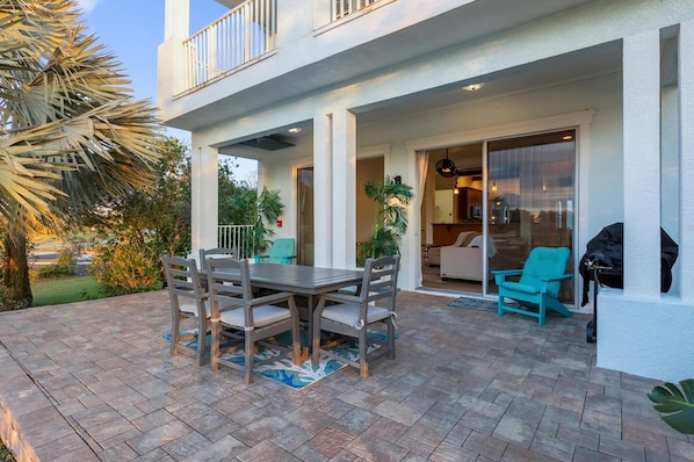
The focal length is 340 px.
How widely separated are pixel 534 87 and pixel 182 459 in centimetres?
550

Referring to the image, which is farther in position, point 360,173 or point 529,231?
point 360,173

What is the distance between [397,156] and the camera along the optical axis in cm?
622

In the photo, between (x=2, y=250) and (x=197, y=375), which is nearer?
(x=197, y=375)

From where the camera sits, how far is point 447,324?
3.98 metres

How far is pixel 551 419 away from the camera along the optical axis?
2.04 meters

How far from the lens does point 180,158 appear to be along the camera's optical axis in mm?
7445

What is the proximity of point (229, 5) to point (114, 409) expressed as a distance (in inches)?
297

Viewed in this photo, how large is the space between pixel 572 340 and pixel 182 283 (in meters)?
3.76

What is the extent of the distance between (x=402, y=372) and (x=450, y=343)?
86 cm

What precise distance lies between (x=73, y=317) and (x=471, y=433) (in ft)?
16.0

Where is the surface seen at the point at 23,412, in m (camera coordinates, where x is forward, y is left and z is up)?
(2.21, 2.01, -1.13)

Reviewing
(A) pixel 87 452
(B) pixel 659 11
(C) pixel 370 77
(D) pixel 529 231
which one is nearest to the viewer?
(A) pixel 87 452

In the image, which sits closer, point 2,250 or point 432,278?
point 2,250

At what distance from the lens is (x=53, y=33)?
3793mm

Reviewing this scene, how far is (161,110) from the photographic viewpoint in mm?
6148

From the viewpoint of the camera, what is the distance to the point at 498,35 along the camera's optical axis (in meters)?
3.21

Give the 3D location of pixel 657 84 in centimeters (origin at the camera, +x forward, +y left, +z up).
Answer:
(257, -240, 113)

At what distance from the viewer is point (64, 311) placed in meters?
4.76

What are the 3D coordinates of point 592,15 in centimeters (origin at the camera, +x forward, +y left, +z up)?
(280, -206, 180)

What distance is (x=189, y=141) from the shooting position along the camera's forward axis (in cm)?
693

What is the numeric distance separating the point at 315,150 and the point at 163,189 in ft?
12.8

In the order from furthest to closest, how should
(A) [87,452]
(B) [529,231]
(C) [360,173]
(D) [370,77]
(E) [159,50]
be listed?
(C) [360,173] > (E) [159,50] > (B) [529,231] > (D) [370,77] > (A) [87,452]
